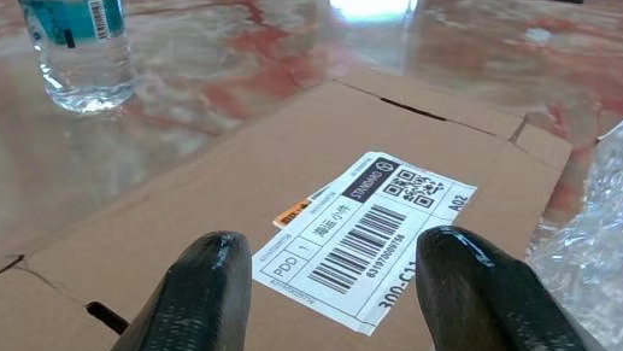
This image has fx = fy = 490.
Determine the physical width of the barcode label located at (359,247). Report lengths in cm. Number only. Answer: 1.4
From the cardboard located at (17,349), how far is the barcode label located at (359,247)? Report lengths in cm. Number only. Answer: 10.9
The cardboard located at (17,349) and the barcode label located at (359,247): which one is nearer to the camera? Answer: cardboard
